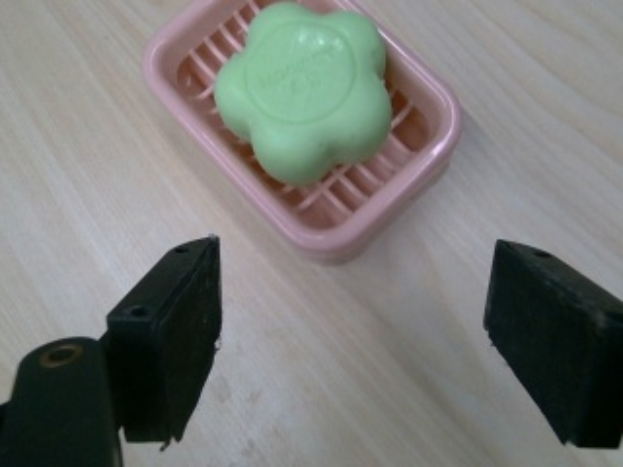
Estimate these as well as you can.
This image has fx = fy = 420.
Input: Which lies at the greater depth: point [185, 403] or point [335, 170]?
Output: point [335, 170]
Input: Which of point [152, 310] or point [546, 86] is the shorter distance from the camera?
Output: point [152, 310]
Input: Of point [551, 265] and point [119, 106], which one is farther from the camera?
Output: point [119, 106]
